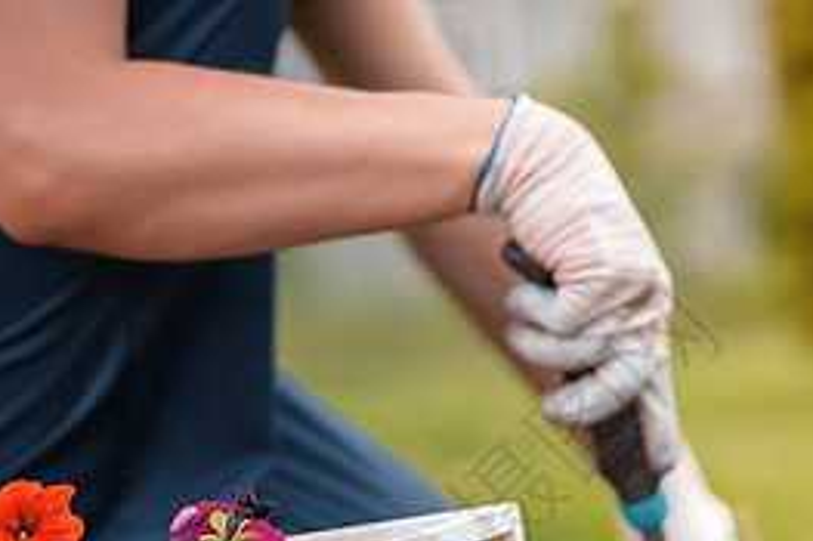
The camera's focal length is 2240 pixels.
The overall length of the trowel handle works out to 6.0 in.
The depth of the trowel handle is 40.7 in.
